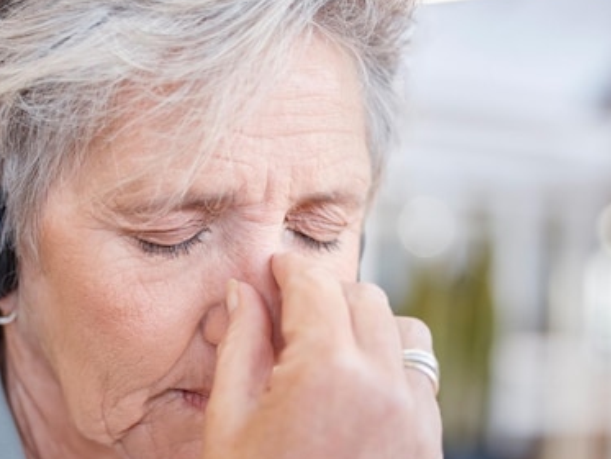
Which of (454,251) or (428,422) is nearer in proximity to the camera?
(428,422)

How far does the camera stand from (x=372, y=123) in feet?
4.09

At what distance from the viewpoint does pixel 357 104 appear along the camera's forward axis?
117 cm

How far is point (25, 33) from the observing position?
40.7 inches

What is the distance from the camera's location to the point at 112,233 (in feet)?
3.38

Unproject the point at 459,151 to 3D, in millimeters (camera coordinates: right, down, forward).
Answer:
(1086, -550, 7477)

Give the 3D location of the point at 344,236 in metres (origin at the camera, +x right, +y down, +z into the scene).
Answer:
(0.04, 0.01, 1.16)

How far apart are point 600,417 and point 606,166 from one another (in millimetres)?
2139

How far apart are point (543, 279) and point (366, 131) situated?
734cm

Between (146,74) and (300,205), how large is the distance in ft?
0.68

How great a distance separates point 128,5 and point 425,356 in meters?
0.45

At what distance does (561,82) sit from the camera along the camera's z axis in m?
6.57

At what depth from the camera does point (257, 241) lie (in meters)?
1.04

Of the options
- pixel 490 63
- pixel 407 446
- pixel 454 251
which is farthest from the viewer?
pixel 490 63

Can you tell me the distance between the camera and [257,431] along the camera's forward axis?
2.64 feet

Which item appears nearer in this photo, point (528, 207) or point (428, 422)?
point (428, 422)

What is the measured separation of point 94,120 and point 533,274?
7549 mm

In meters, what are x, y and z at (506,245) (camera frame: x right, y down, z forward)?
(1.55, 0.12, 8.16)

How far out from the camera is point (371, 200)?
138 centimetres

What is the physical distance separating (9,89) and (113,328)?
10.3 inches

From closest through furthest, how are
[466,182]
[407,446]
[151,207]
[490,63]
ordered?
[407,446] → [151,207] → [490,63] → [466,182]

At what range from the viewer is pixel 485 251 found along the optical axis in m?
3.56
